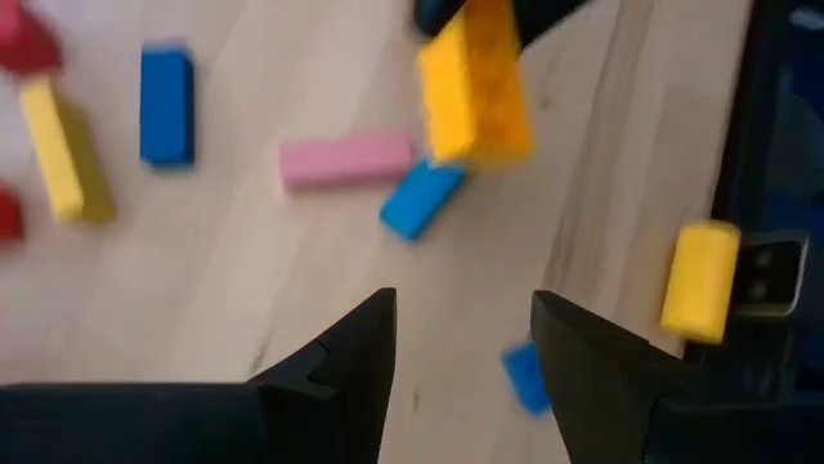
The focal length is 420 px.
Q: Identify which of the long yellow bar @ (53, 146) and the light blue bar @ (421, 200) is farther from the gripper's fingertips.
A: long yellow bar
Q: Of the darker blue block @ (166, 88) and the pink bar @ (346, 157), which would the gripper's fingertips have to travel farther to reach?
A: darker blue block
